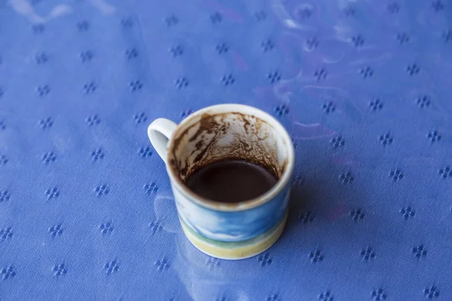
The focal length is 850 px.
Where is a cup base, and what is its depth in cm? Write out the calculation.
Pixel: (235, 246)
Edges: (193, 244), (277, 239)
Span in pixels = sqrt((277 - 193)^2 + (244 - 239)^2) = 84 px
Actual span ≈ 4.5 cm
Depth = focal length * actual span / span in pixels = 850 * 4.5 / 84 = 45.5 cm
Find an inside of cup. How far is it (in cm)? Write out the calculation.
Pixel: (227, 143)
Edges: (172, 143), (286, 141)
Span in pixels = sqrt((286 - 172)^2 + (143 - 141)^2) = 114 px
Actual span ≈ 6.1 cm
Depth = focal length * actual span / span in pixels = 850 * 6.1 / 114 = 45.5 cm
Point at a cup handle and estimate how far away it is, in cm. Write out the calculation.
Pixel: (161, 135)
Edges: (162, 118), (163, 161)
Span in pixels = sqrt((163 - 162)^2 + (161 - 118)^2) = 43 px
Actual span ≈ 2.3 cm
Depth = focal length * actual span / span in pixels = 850 * 2.3 / 43 = 45.5 cm
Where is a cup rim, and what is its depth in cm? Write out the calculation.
Pixel: (248, 202)
Edges: (169, 173), (292, 149)
Span in pixels = sqrt((292 - 169)^2 + (173 - 149)^2) = 125 px
Actual span ≈ 6.2 cm
Depth = focal length * actual span / span in pixels = 850 * 6.2 / 125 = 42.2 cm
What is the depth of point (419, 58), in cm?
53.1
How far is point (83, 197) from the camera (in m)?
0.49
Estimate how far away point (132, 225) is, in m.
0.48
